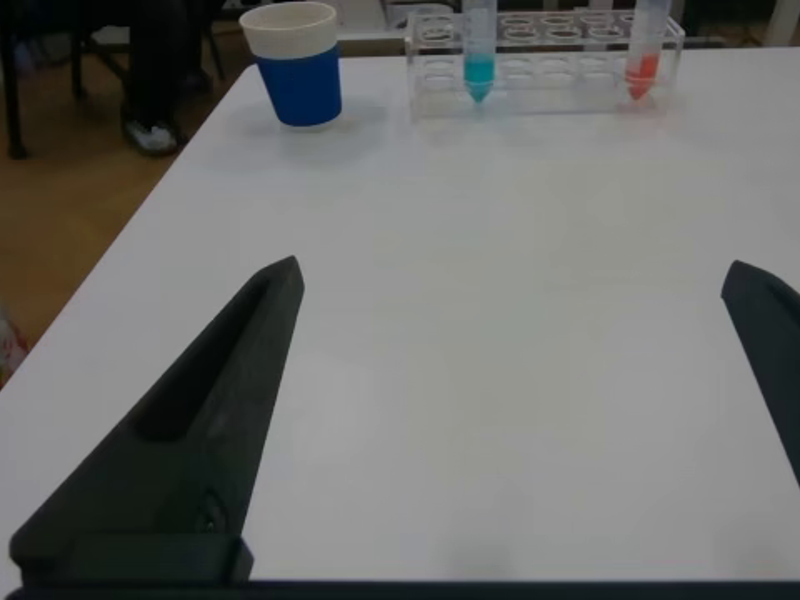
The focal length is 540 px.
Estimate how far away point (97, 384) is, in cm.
28.1
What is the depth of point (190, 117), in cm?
218.5
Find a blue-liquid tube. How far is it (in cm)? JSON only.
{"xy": [482, 82], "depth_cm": 47.4}
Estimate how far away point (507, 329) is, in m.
0.305
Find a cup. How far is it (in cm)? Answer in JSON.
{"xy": [289, 30], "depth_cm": 41.1}
